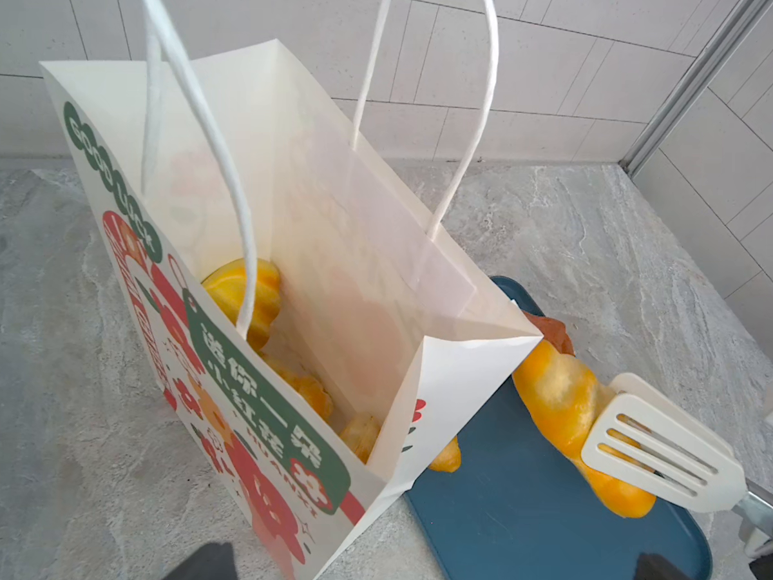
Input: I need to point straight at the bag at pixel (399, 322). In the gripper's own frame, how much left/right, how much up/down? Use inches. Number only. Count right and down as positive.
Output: (-0.8, 1.5)
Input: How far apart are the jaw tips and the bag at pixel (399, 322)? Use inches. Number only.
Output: 7.4
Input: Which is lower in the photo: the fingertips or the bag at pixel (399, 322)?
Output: the fingertips
